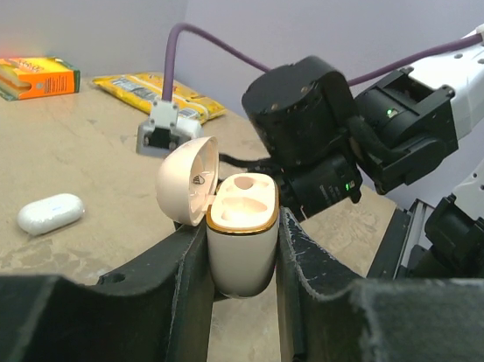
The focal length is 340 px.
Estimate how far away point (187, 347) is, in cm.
7.9
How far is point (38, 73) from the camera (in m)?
0.591
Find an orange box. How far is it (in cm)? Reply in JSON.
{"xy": [21, 78], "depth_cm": 57.1}
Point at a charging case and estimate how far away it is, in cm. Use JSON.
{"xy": [239, 209], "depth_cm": 11.2}
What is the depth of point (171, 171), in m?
0.103
